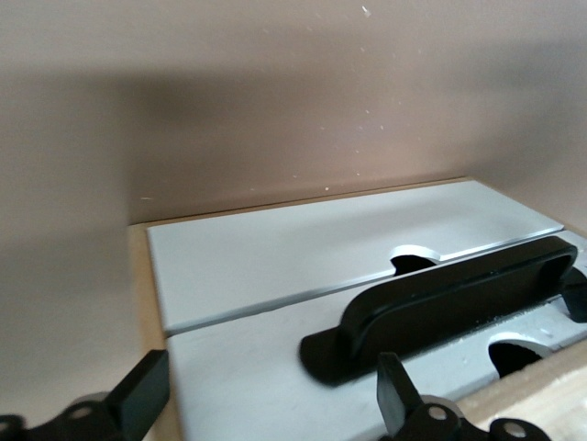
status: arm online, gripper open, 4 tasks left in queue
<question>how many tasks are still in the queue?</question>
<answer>there are 4 tasks left in the queue.</answer>
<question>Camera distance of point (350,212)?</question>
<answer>301 mm.</answer>
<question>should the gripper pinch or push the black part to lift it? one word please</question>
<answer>pinch</answer>
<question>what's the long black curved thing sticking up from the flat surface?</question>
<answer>a black handle</answer>
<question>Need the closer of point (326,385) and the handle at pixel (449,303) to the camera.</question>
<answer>Point (326,385).</answer>
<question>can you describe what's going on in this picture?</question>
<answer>a gripper's two black fingers are reaching in near some pale flat panels with a wooden edge around them. a black handle sits on the panels, and there are dark rounded cutouts on either side of it. behind it all is a plain brownish surface with a few light specks.</answer>
